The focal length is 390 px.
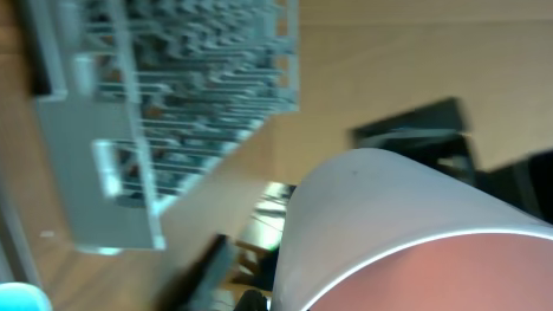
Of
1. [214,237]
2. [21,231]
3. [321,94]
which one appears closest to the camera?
[21,231]

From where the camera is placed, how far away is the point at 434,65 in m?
0.812

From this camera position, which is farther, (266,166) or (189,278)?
(266,166)

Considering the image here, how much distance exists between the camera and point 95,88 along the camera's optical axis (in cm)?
30.9

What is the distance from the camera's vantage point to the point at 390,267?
0.124m

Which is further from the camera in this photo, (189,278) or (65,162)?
(189,278)

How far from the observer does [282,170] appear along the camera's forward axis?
1017mm

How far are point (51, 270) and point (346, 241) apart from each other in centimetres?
37.2

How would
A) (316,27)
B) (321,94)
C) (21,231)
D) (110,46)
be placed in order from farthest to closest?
1. (321,94)
2. (316,27)
3. (21,231)
4. (110,46)

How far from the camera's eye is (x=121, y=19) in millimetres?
283

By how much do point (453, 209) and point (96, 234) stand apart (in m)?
0.363

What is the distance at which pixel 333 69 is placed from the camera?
87.1cm

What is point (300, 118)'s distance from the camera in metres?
0.943

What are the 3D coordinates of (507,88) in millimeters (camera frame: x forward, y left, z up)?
(791, -467, 136)

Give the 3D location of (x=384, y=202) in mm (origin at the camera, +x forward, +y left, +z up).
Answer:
(77, -22, -9)

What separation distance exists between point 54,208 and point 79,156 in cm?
6.5

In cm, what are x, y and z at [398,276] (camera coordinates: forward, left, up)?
(12.1, -3.9, -3.8)

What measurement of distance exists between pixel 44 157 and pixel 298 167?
2.341 ft

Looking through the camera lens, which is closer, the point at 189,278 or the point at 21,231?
the point at 21,231

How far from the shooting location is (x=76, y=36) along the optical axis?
29.5 centimetres

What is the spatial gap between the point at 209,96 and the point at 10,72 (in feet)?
1.007

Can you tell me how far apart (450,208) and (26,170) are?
0.352m

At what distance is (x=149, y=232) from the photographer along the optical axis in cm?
34.1
